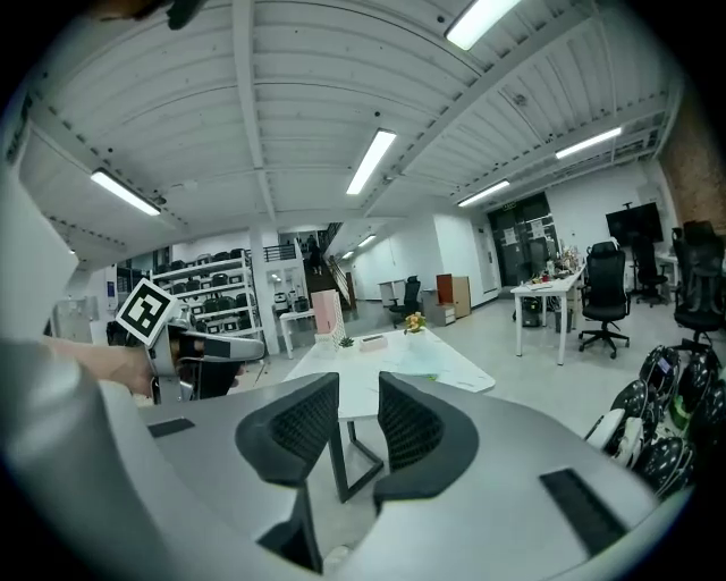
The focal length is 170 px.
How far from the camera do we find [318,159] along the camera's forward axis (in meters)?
2.07

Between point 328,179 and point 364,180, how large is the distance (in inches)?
32.39

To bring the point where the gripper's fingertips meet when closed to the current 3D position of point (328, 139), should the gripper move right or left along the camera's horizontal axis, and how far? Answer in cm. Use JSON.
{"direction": "left", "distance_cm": 38.9}

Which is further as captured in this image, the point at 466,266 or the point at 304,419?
the point at 466,266

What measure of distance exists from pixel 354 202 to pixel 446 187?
2092mm

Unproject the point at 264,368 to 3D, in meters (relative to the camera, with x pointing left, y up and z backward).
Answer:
(1.587, -1.349, -2.486)

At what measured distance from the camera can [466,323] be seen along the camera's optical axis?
2926mm

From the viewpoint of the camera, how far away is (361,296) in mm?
4749

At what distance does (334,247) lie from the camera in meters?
4.51

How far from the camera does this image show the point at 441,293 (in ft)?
11.54

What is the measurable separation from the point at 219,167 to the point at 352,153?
1.84 metres

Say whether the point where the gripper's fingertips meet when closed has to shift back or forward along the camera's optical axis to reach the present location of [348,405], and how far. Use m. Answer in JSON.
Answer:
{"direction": "forward", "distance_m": 0.314}

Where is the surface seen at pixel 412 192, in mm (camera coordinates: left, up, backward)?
(-1136, 2071, -3355)

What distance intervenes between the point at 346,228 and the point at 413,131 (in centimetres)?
299.3

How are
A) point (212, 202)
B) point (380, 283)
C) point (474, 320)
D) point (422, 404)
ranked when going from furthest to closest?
point (380, 283) > point (474, 320) > point (212, 202) > point (422, 404)

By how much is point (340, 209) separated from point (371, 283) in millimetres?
2138

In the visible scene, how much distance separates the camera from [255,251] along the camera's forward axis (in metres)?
3.14

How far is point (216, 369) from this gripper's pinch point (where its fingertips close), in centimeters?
19.4

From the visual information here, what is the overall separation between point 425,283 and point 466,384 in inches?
149.50

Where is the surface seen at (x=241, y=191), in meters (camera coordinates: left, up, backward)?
(1.967, 1.594, -2.272)

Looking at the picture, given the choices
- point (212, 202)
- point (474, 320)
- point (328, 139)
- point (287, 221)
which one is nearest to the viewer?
point (328, 139)

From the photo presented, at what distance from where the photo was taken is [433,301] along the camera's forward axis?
3.49 m

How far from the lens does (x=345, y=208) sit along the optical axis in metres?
3.78

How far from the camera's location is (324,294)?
81.1cm

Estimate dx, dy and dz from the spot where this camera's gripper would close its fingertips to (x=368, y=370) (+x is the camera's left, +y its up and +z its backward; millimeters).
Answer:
(-38, -265, -510)

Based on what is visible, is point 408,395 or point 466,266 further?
point 466,266

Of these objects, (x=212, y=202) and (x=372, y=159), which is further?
(x=212, y=202)
